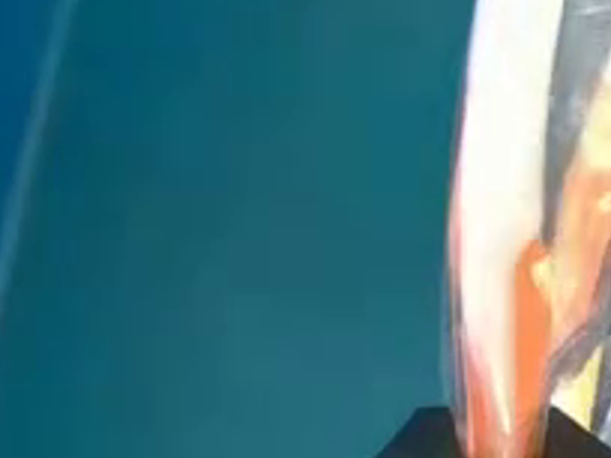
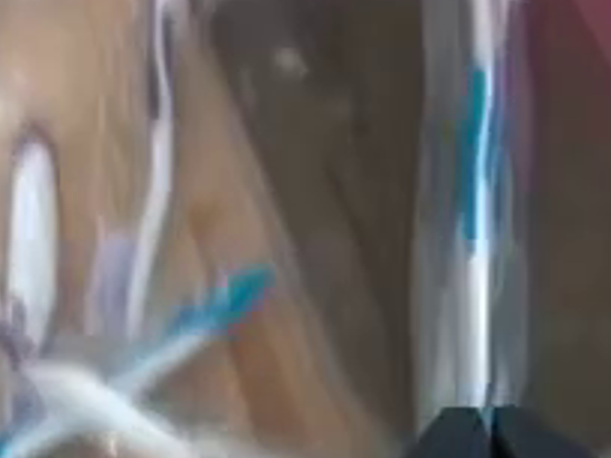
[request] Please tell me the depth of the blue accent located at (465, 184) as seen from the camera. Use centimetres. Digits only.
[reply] 25.8
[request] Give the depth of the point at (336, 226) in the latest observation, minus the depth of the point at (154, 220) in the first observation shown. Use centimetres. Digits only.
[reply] 10.1
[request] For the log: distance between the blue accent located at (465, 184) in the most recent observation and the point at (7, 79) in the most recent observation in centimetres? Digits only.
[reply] 13.9
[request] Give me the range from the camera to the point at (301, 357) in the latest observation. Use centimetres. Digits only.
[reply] 26.7
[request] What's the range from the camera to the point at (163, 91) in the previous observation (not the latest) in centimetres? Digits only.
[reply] 17.7
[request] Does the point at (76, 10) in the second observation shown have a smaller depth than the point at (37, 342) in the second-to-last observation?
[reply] no
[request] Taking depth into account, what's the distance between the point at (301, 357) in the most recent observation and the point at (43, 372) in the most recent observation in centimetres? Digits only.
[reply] 6.7
